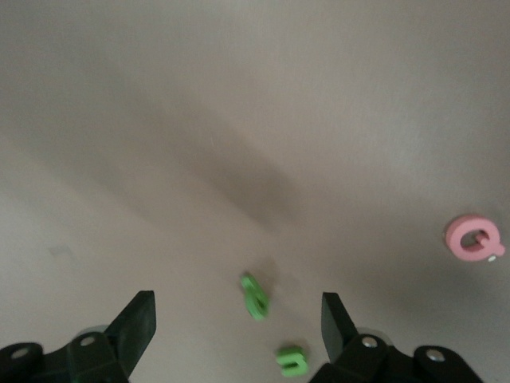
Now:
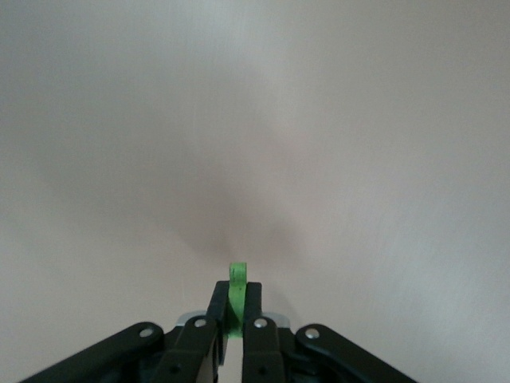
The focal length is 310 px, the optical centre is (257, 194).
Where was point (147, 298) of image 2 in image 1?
[176, 149]
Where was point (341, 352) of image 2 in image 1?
on the gripper
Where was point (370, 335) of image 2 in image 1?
[393, 140]
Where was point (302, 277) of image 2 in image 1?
[320, 94]
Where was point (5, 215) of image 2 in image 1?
[26, 97]
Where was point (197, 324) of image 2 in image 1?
on the gripper
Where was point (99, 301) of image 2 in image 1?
[133, 162]
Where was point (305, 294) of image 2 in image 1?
[325, 111]
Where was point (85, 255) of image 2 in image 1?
[110, 120]
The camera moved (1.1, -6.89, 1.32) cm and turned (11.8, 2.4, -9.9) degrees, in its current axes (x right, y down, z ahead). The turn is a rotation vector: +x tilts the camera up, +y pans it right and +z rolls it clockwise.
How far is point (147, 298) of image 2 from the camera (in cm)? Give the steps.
In image 1: (176, 149)
Lens distortion: small
With the camera's turn undone = (176, 149) rotated by (-11.8, -2.4, 9.9) degrees = (167, 198)
Shift in y = 198 - 298 = -100 px
Pixels from centre = 198 - 194 = 4 px
Depth = (focal length * move down - pixels from centre * move ahead) / shift = (310 * (-6.89) - 4 * 1.32) / (-100) = (-2135.9 - 5.28) / (-100) = -2141.18 / (-100) = 21.4 cm
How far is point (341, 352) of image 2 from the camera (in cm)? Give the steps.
In image 1: it moves with the camera, so can't triangulate
Depth ~ 10.0 cm
